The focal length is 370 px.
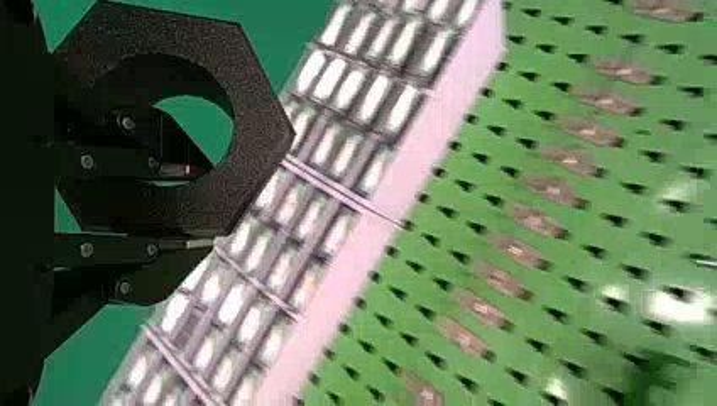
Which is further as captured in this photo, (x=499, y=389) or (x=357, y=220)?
(x=499, y=389)

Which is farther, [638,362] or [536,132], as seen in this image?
[536,132]

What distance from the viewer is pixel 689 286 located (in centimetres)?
44.3

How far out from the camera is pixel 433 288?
1.834ft

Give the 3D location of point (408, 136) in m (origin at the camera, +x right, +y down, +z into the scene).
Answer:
(0.060, -0.088, 0.460)

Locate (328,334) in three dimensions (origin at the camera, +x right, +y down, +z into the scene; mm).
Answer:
(-50, 203, 580)

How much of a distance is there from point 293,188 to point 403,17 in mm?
271

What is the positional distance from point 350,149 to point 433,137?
0.133 m

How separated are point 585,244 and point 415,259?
238mm

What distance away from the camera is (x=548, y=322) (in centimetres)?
49.2

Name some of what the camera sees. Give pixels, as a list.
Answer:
- black nut (261, 122)

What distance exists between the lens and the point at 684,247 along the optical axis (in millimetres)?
452

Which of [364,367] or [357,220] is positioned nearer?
[357,220]

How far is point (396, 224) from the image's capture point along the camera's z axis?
0.576 meters

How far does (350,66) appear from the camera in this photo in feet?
1.614

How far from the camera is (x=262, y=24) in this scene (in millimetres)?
472

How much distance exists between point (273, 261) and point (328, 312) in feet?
0.378

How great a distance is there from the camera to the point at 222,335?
19.66 inches
